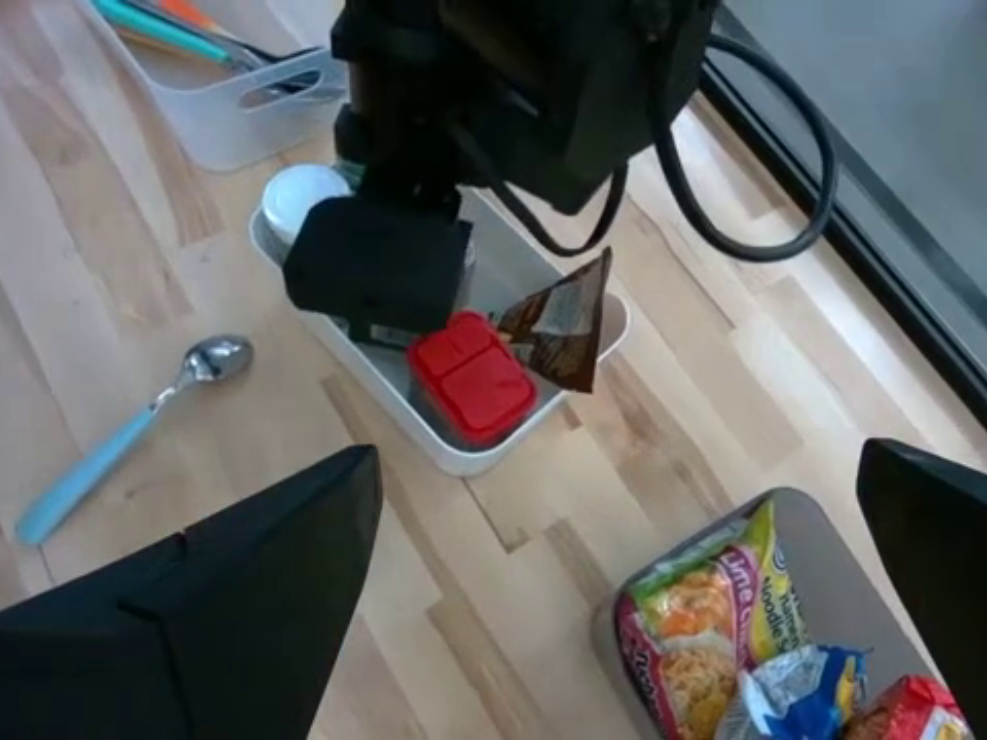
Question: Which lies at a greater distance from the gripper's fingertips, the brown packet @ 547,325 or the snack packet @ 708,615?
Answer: brown packet

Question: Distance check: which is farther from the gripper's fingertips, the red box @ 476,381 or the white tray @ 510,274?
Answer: white tray

